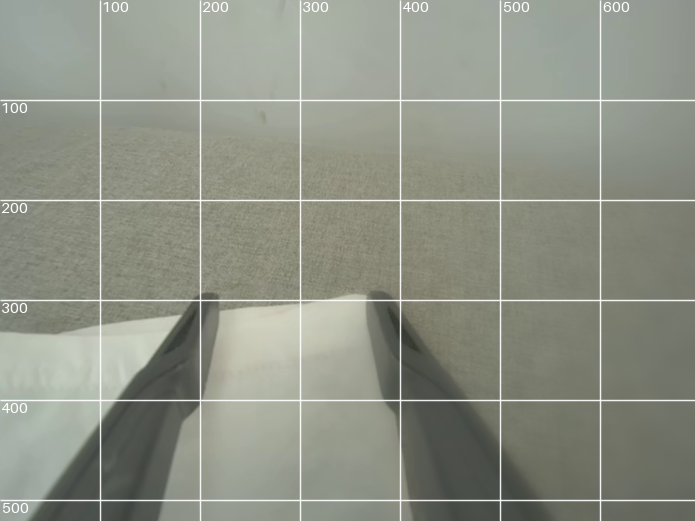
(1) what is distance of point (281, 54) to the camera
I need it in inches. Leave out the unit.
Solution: 9.9
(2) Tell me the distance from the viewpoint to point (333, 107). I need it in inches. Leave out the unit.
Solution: 11.1
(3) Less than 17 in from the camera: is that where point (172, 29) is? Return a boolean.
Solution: true
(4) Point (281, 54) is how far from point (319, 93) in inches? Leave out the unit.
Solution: 1.5
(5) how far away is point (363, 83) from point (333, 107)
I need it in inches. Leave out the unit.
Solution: 1.2
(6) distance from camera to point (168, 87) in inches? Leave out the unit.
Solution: 11.1
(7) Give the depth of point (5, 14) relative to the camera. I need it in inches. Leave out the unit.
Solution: 9.5
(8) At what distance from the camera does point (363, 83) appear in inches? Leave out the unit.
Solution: 10.4
